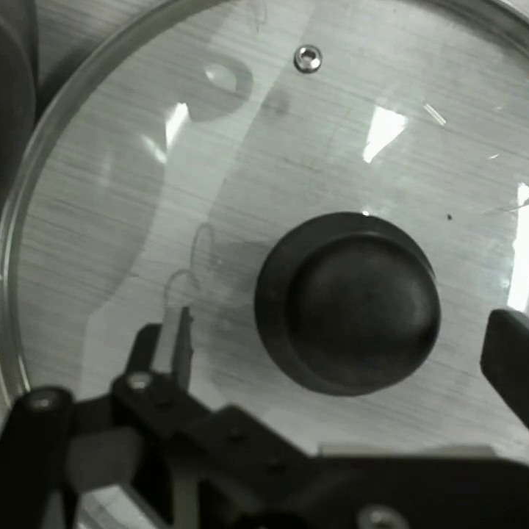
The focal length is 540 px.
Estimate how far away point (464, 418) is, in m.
0.211
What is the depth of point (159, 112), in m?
0.208
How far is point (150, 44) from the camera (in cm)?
20.7
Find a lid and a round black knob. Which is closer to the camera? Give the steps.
Lid: at (342, 173), depth ≈ 20.8 cm
Round black knob: at (348, 309), depth ≈ 17.1 cm
Compare the depths: 17.1 < 20.8
Answer: round black knob
